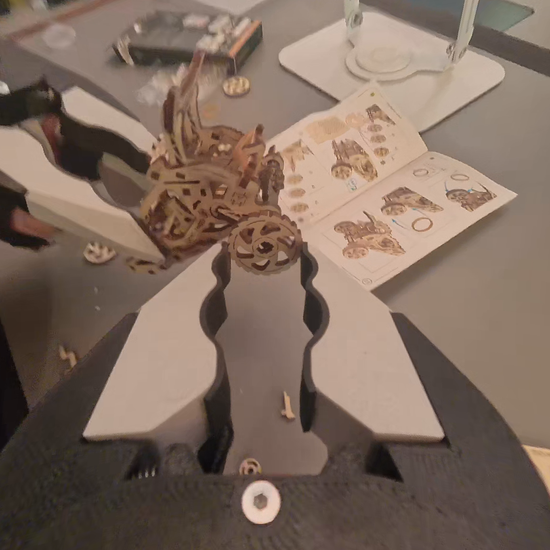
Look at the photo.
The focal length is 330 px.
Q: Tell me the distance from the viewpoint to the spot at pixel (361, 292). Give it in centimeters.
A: I'd estimate 10.3 cm.
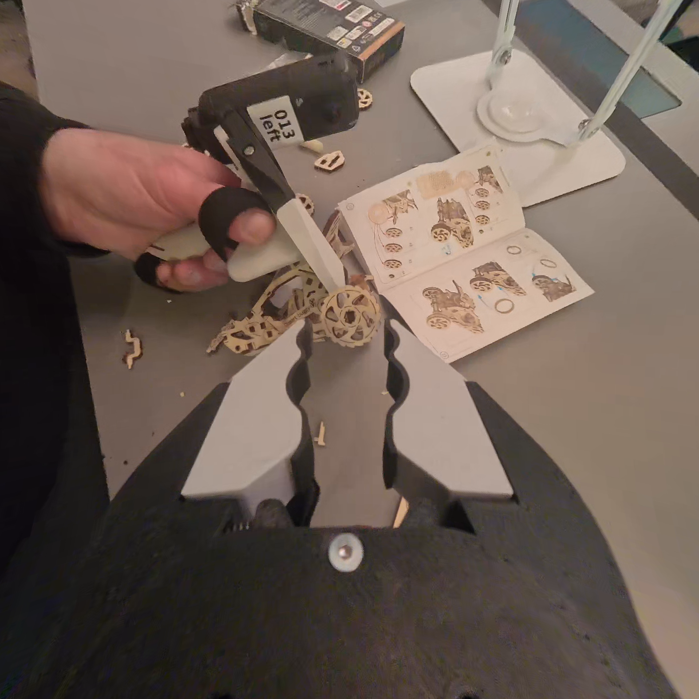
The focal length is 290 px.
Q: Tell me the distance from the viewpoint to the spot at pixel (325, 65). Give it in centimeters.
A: I'd estimate 19.5 cm.
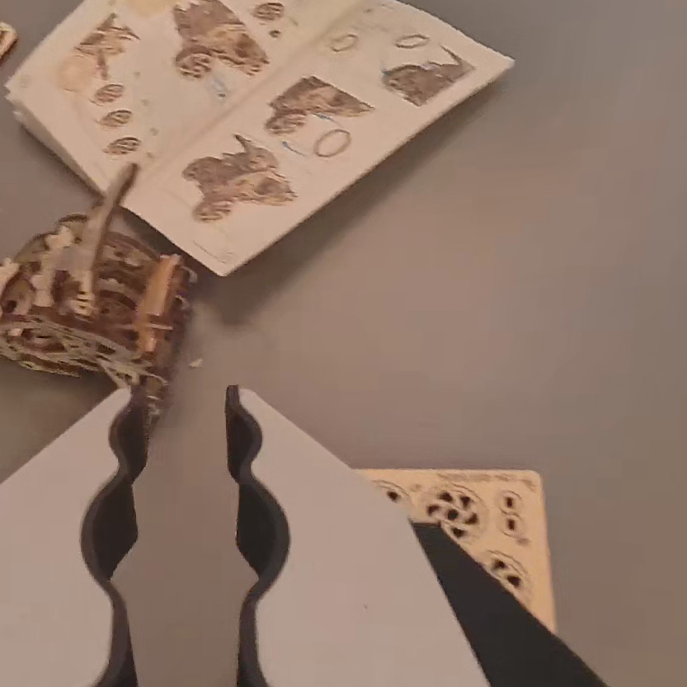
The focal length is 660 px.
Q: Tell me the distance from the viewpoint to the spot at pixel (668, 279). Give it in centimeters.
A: I'd estimate 28.8 cm.
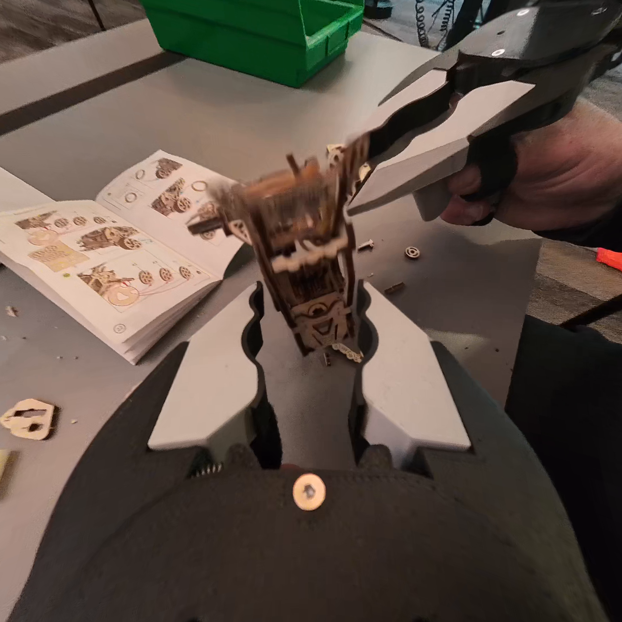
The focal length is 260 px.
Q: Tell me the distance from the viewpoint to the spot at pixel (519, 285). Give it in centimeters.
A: I'd estimate 23.0 cm.
